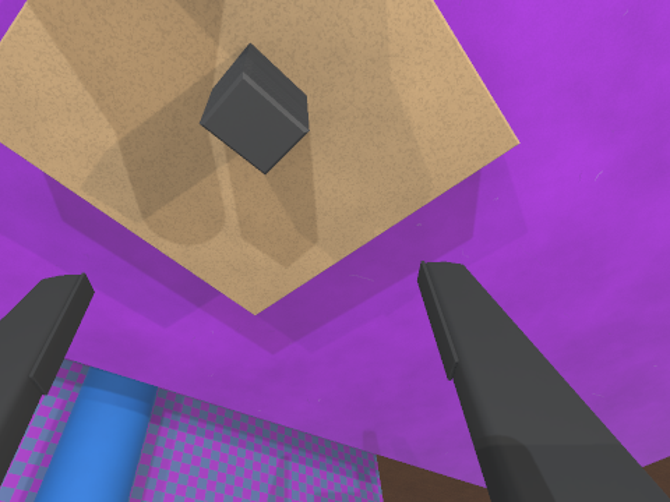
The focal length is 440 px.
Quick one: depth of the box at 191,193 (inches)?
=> The box at 191,193 sits about 6.9 in away.
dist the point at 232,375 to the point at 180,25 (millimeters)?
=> Approximately 247 mm.
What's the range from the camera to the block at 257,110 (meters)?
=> It's 0.124 m away.
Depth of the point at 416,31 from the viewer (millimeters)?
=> Around 143 mm.
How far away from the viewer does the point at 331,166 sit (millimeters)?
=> Looks like 172 mm.
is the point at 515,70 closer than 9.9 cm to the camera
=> No.
